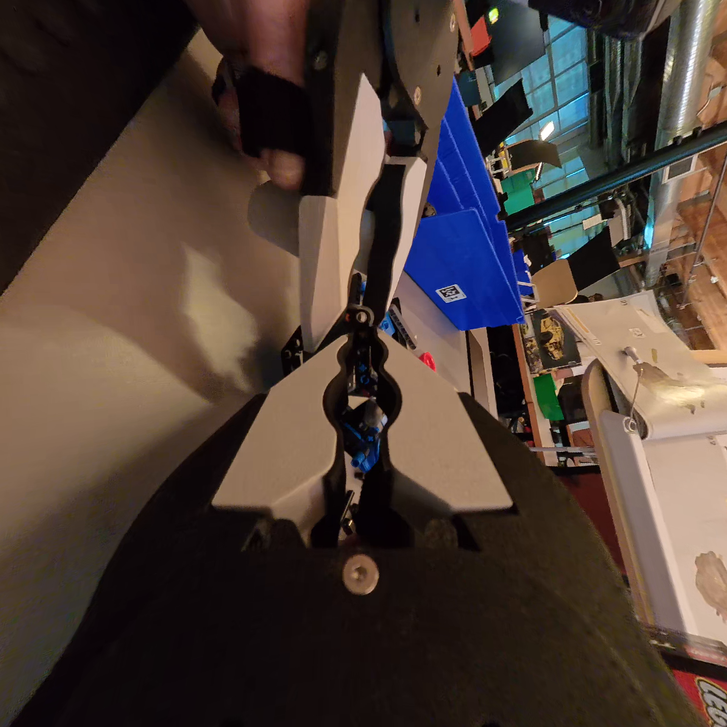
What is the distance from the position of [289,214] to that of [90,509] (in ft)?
0.43

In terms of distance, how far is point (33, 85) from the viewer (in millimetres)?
98

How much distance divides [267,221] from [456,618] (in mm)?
150

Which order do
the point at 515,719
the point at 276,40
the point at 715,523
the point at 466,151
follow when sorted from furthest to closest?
the point at 466,151
the point at 715,523
the point at 276,40
the point at 515,719

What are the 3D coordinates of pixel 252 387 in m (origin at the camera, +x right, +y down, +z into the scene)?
(-0.060, 0.013, 0.165)

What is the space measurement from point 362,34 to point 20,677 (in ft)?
0.70

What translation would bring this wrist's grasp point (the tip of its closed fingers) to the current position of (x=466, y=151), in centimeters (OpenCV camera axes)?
(14.5, -28.5, 27.9)

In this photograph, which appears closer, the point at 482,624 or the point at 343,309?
the point at 482,624

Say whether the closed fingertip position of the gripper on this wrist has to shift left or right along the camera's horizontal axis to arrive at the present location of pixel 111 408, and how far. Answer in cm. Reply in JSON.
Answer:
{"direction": "left", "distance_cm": 9.4}

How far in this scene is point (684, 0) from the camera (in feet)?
10.15

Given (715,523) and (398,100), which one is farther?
(715,523)

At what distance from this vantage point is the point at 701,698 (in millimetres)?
171

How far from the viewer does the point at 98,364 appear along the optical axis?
11.2cm

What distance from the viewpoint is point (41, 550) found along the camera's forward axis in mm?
92

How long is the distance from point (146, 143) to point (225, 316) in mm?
86

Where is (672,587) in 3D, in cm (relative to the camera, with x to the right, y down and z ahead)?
(25.3, 18.3, 25.0)

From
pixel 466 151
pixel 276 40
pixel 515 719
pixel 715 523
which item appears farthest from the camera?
pixel 466 151

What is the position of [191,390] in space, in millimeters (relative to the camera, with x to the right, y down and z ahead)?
(-78, 12, 138)

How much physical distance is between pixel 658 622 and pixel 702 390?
21.7cm

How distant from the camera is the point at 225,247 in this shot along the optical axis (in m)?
0.17

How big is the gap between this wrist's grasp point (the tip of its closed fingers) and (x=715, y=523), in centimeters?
39.1

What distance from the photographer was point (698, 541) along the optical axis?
0.28m

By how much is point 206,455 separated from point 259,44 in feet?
0.45

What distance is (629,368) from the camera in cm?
31.6

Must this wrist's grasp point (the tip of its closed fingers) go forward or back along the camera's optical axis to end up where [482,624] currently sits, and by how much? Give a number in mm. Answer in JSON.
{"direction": "back", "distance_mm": 108}

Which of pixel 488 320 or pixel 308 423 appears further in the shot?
pixel 488 320

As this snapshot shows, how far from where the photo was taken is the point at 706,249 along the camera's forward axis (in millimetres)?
4945
